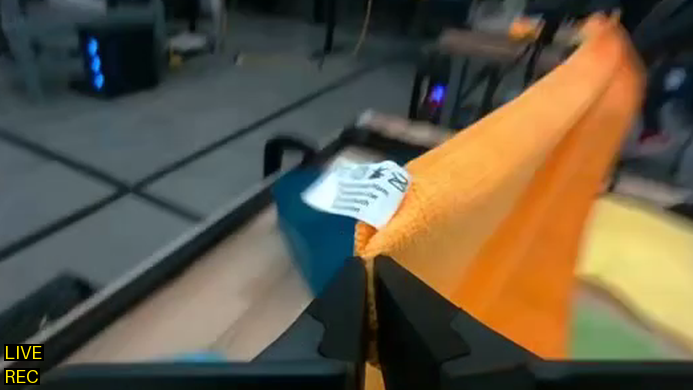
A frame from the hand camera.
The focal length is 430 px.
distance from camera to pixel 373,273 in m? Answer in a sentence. The camera is separated from pixel 373,273 by 0.10 m.
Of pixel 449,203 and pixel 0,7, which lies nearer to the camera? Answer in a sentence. Pixel 449,203 and pixel 0,7 differ in depth, and the closer of them is pixel 449,203.
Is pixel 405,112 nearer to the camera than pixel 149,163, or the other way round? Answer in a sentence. Of pixel 149,163 and pixel 405,112, nearest the camera position is pixel 149,163.
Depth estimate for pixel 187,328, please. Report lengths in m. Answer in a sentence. The distance from the camera to pixel 187,328 is 0.41 m.
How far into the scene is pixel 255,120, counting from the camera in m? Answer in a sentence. Measured from the camera, pixel 255,120 is 3.16 m away.
